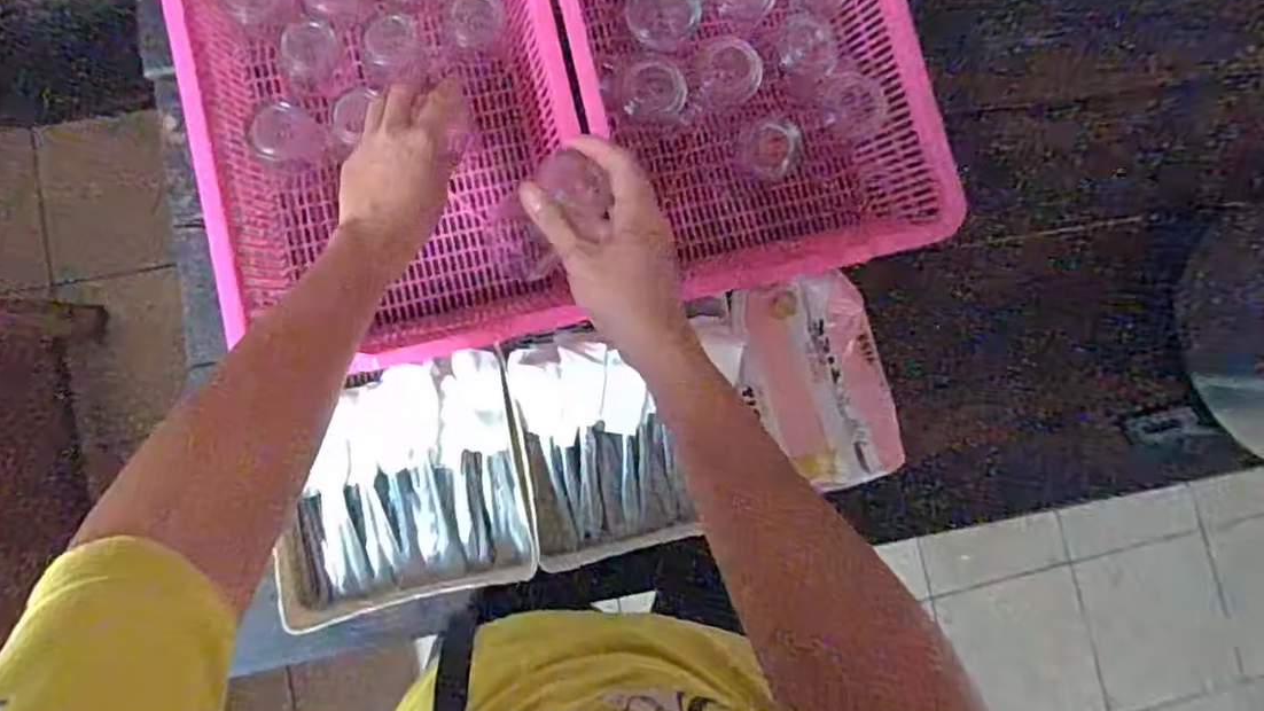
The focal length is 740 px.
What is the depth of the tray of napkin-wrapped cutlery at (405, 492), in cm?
63.0
